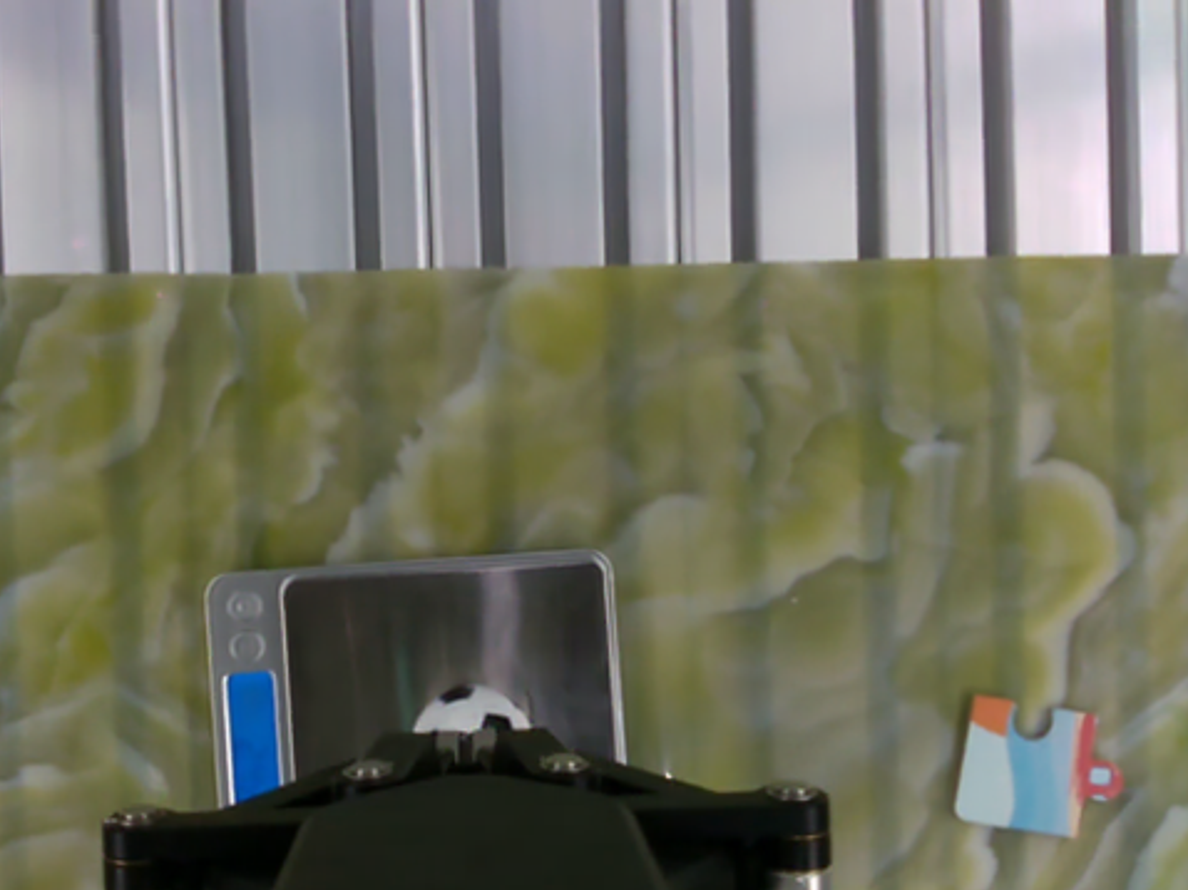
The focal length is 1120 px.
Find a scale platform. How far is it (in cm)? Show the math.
Pixel: (383, 647)
Opposite edges: (213, 690), (617, 659)
Size in the image = √((617 - 213)² + (690 - 659)²) = 405 px
True size ≈ 12.9 cm
Distance = focal length · true size / size in the image = 1120 · 12.9 / 405 = 35.7 cm
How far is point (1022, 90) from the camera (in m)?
0.364
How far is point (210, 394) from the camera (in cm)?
36.7
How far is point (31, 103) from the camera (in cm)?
36.6
